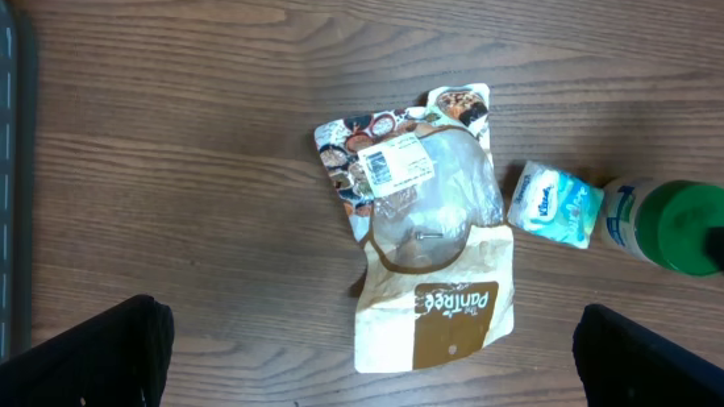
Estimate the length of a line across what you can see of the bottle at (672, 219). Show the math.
Actual size ≈ 6.2 cm
Edges: (663, 267), (680, 180)
Size in the image = √((680 - 663)² + (267 - 180)²) = 89 px
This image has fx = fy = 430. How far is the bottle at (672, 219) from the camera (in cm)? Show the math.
Depth = focal length × actual size / size in the image = 430 × 6.2 / 89 = 30.0 cm
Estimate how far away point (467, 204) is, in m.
0.343
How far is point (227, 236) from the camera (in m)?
0.363
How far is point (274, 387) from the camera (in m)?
0.372
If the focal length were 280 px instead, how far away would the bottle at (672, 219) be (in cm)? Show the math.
Depth = focal length × actual size / size in the image = 280 × 6.2 / 89 = 19.5 cm
